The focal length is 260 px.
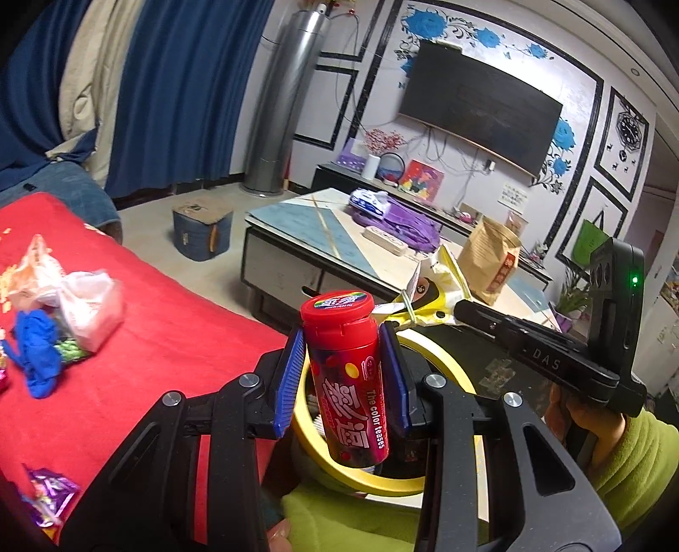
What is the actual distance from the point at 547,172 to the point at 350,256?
192.3 cm

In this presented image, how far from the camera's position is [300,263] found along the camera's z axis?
2.607 ft

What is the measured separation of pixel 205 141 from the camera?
1717 millimetres

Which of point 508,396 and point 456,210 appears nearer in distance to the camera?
point 508,396

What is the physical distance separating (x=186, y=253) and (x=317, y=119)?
1.698 metres

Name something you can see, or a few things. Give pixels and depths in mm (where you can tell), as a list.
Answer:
- blue rag (38,353)
- red blanket (149,340): 181 mm
- purple wrapper (51,497)
- clear plastic bag (85,306)
- red candy tube (348,382): 103 mm
- yellow-rimmed trash bin (323,454)

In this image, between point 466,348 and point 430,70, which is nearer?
point 466,348

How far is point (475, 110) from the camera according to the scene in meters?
1.517

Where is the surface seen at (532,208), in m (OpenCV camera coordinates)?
(1.560, -0.500, 1.643)

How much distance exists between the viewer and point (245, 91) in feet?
5.812

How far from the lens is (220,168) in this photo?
196.8cm

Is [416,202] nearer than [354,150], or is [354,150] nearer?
[416,202]

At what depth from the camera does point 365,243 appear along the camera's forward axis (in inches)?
34.77

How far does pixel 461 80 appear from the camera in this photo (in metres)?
1.457

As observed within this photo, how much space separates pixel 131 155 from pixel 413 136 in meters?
2.121

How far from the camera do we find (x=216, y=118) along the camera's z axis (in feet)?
5.394

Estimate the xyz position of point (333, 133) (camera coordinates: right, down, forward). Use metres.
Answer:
(-0.052, -1.240, 2.136)

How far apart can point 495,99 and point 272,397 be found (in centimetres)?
224.5
